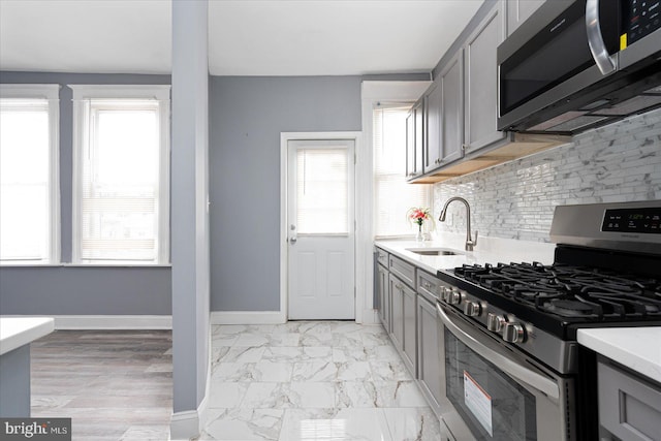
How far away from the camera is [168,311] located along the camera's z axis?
13.4ft

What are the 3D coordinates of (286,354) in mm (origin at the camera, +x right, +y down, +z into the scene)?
(-383, 1170, 3217)

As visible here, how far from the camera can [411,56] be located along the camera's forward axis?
375 cm

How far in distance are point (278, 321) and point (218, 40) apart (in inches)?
115

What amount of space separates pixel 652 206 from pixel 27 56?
515cm

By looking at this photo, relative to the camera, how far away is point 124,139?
13.4 feet

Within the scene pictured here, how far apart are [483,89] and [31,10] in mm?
3513

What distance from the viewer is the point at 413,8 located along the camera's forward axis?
2914mm

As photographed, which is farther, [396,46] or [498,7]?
[396,46]

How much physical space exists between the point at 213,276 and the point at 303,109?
7.02ft

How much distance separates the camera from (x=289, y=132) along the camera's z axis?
4176 mm

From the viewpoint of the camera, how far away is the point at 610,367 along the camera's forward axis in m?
0.79

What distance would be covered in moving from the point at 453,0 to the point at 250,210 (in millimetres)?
2769

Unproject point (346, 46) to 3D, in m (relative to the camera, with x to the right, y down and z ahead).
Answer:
(0.15, -1.65, 3.51)

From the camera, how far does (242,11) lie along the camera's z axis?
2.92 m

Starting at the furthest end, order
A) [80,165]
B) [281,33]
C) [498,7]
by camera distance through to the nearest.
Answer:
1. [80,165]
2. [281,33]
3. [498,7]

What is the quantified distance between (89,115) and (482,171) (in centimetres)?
410

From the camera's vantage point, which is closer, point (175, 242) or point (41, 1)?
point (175, 242)

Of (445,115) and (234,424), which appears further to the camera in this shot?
(445,115)

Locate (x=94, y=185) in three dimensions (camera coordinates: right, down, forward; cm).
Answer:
(-260, -39, 407)

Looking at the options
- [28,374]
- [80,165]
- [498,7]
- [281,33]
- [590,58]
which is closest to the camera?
[28,374]

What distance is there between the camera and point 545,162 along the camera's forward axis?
2.09 m

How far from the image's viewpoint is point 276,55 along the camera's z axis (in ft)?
12.1
